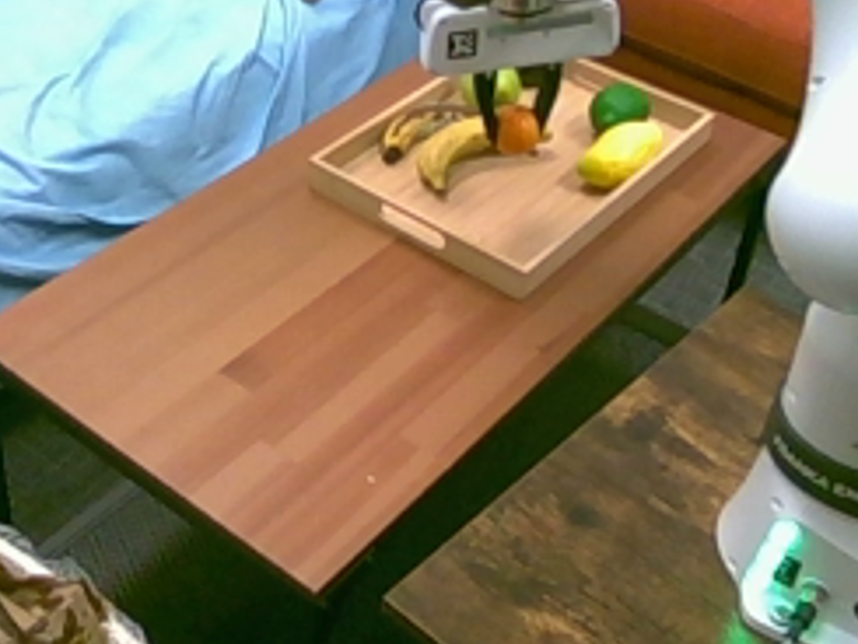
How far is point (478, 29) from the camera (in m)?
1.373
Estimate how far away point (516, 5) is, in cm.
133.4
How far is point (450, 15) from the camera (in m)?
1.358
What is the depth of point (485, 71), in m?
1.407
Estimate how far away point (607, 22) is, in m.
1.383
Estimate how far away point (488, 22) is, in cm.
137.0
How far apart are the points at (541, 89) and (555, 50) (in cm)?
4.9
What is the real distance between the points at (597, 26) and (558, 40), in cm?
4.0
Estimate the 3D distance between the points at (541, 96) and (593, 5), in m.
0.113
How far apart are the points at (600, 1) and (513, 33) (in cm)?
8.9
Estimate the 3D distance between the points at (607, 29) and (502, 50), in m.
0.107
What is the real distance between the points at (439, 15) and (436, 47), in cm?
3.4
